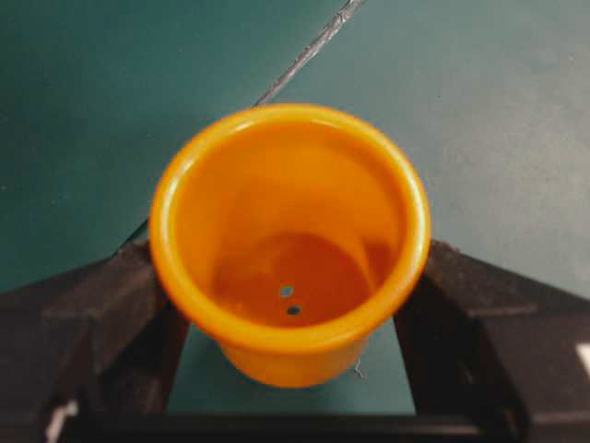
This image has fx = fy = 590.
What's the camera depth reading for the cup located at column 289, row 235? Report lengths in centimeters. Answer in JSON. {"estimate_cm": 15.8}
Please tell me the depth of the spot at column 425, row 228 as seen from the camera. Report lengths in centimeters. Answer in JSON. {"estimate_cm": 11.4}
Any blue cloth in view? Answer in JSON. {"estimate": false}
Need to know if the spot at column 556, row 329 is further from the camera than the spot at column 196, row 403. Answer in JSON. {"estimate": false}
